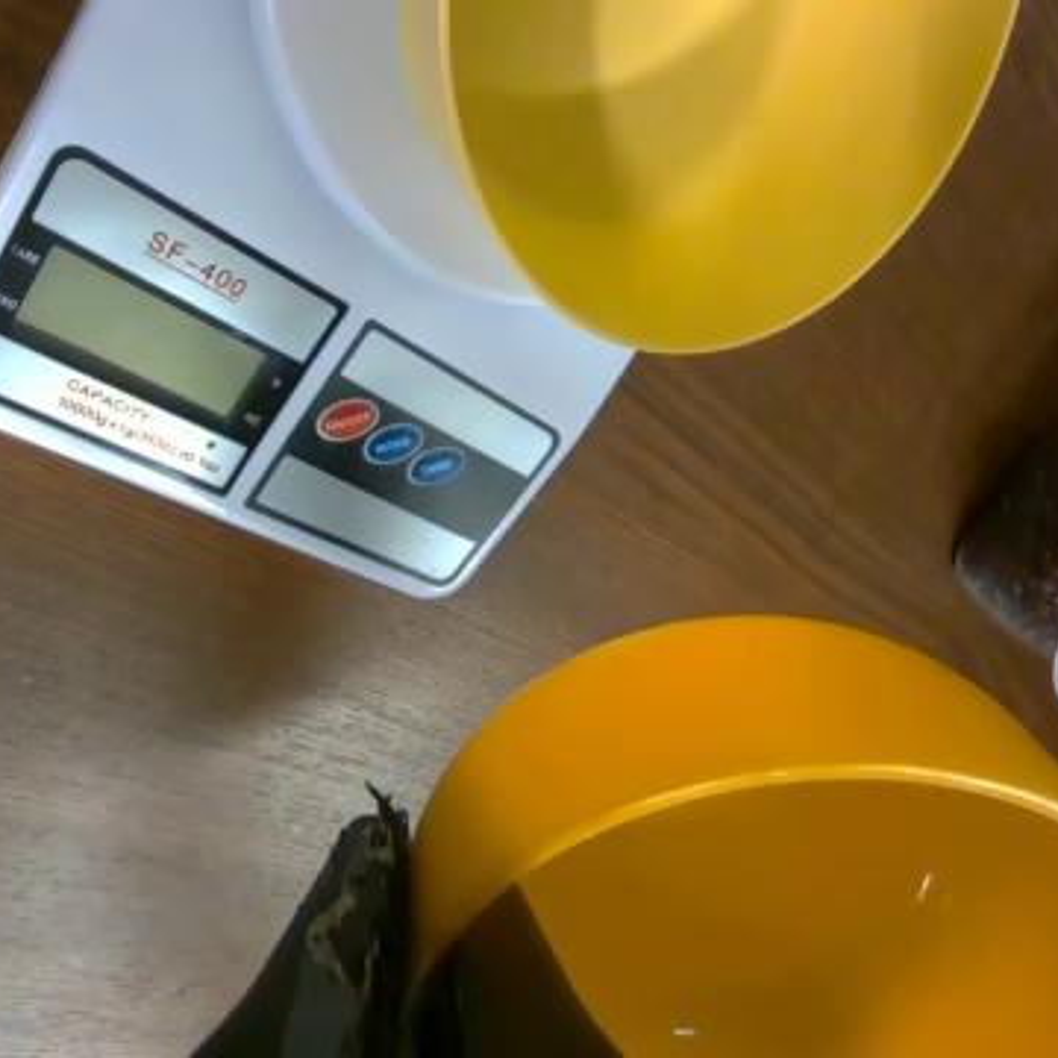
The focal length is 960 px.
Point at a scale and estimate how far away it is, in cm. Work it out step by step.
Position in the image: (210, 324)
Edges: (21, 131), (594, 411)
Span in the image = sqrt((594 - 21)**2 + (411 - 131)**2) = 638 px
Physical span ~ 15.1 cm
Distance = focal length * physical span / span in the image = 960 * 15.1 / 638 = 22.7 cm
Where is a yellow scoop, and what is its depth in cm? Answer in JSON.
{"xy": [706, 145], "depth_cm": 21.3}
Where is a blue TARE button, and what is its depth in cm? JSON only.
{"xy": [439, 465], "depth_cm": 25.0}
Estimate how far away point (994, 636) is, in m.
0.445
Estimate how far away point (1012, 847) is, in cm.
9.1
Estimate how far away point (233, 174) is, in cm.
19.4
